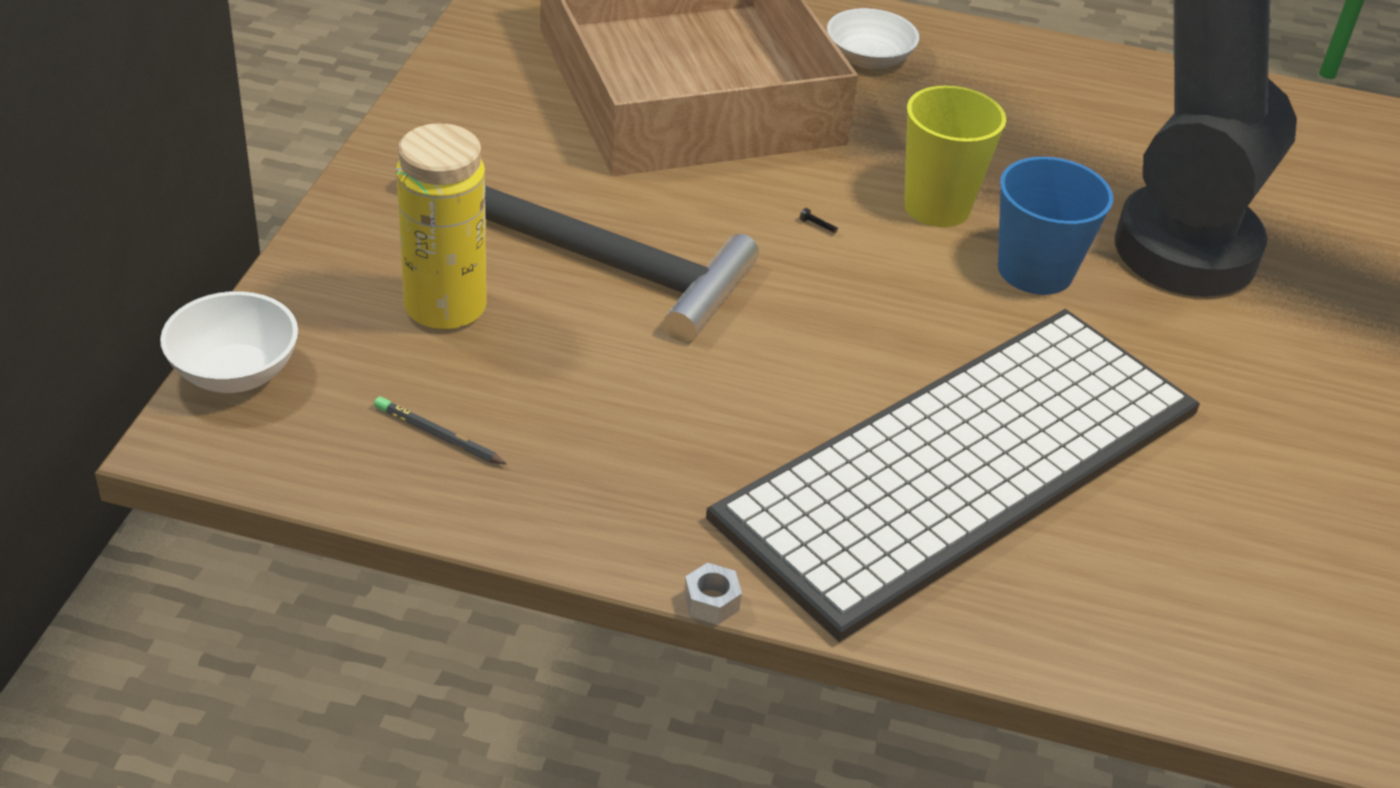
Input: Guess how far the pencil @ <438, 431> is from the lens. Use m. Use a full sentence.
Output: The picture puts the pencil @ <438, 431> at a depth of 1.17 metres.
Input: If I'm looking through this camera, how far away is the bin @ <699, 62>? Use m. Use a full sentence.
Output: The bin @ <699, 62> is at a depth of 1.55 metres.
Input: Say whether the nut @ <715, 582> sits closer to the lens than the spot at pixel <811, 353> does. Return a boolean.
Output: True
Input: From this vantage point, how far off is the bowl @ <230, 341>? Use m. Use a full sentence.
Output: Looking through the camera, the bowl @ <230, 341> is about 1.22 metres away.
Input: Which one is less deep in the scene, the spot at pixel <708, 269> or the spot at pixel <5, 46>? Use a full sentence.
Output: Depth-wise, of the spot at pixel <708, 269> and the spot at pixel <5, 46>, the nearer is the spot at pixel <708, 269>.
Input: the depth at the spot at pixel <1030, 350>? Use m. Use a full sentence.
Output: Measured from the camera, the spot at pixel <1030, 350> is 1.26 metres away.
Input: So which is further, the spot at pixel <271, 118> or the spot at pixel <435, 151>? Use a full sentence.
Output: Ranking the spot at pixel <271, 118> and the spot at pixel <435, 151> by depth, the farther comes out as the spot at pixel <271, 118>.
